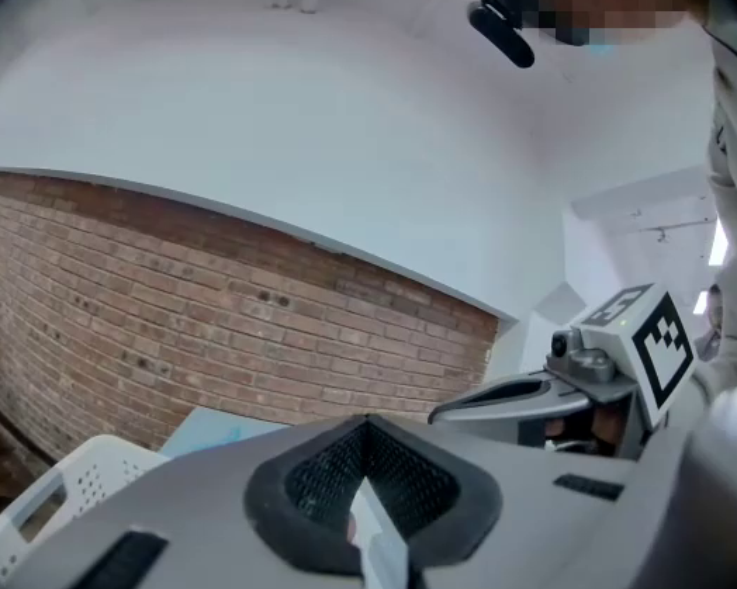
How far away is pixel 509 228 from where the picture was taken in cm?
96.4

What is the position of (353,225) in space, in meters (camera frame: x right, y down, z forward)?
(-0.047, -0.222, 0.668)

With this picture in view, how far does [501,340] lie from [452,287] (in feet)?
1.682

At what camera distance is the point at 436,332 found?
0.922 meters

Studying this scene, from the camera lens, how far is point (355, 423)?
0.092 meters

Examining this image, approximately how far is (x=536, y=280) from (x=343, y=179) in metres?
0.991

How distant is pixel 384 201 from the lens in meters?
0.714

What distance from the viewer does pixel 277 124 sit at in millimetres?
595

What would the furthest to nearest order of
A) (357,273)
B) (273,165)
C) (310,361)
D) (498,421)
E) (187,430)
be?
(357,273) → (310,361) → (273,165) → (187,430) → (498,421)

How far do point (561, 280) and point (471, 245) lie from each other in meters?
0.473

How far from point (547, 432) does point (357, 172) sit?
0.793 meters

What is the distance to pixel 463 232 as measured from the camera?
0.836 meters

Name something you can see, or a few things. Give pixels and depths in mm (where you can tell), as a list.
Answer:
- blue bench [220,433]: 469 mm
- brick wall [196,325]: 592 mm
- white basket [63,499]

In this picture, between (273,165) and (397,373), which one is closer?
(273,165)

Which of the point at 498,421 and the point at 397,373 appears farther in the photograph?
the point at 397,373

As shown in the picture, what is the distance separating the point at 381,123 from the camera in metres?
0.737

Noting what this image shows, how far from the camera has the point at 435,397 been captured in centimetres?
90.0

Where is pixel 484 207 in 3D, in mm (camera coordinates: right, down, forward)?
(541, -416, 901)
